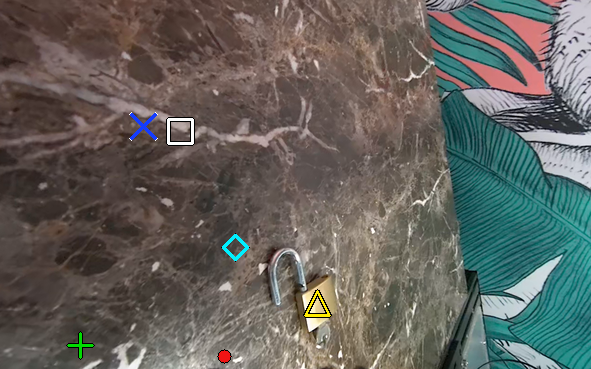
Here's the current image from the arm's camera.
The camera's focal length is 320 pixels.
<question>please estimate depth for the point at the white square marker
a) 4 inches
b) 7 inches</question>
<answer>b</answer>
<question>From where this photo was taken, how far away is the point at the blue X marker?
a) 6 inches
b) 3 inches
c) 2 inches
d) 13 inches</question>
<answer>a</answer>
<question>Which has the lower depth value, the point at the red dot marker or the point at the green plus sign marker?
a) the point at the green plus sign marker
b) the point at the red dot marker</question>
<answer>a</answer>
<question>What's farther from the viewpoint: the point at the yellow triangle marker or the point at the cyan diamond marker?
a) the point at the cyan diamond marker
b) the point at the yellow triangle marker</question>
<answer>b</answer>
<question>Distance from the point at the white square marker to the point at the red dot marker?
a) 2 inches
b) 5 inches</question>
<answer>b</answer>
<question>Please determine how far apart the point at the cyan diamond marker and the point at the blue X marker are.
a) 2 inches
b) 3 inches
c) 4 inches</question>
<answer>b</answer>
